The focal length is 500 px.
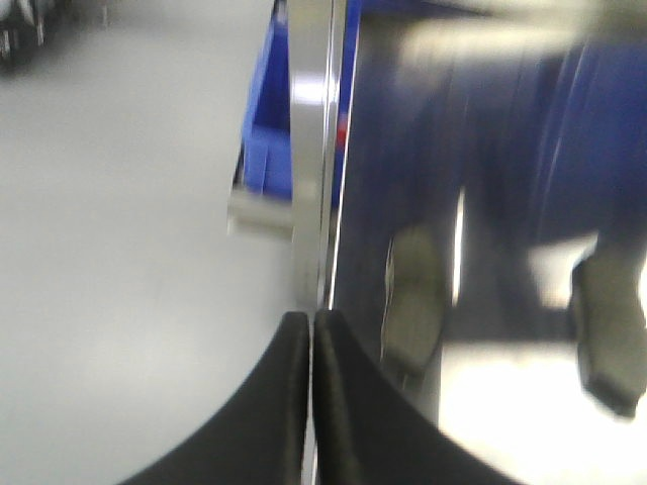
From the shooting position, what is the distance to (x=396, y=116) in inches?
16.86

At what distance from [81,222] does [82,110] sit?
1.584 feet

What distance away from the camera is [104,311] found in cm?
123.3

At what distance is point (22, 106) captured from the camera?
1.69 m

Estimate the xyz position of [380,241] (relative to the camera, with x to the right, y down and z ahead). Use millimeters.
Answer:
(49, 13, 345)

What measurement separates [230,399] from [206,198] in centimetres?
140.7

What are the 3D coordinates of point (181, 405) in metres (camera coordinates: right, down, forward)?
(-0.279, 0.398, 1.098)

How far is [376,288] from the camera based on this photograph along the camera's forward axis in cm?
32.2

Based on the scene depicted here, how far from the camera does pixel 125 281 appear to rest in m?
1.29

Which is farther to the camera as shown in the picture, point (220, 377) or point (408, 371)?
point (220, 377)

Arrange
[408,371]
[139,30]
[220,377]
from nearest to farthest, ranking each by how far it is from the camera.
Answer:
[408,371] → [220,377] → [139,30]

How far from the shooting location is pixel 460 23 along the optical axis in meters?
0.52

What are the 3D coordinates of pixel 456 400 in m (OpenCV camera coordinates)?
(0.081, 0.098, 0.279)

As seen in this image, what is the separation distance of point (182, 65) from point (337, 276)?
1.70m

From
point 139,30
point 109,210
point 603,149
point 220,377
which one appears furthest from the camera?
point 139,30

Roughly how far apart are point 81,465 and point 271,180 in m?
0.69

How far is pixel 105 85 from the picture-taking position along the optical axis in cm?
175.8

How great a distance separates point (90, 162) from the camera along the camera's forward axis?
153.6 cm

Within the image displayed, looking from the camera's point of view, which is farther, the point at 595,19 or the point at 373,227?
the point at 595,19

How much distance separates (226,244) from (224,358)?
325mm

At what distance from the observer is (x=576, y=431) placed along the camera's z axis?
270 millimetres

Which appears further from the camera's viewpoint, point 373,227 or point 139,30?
point 139,30

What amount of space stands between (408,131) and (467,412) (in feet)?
0.75
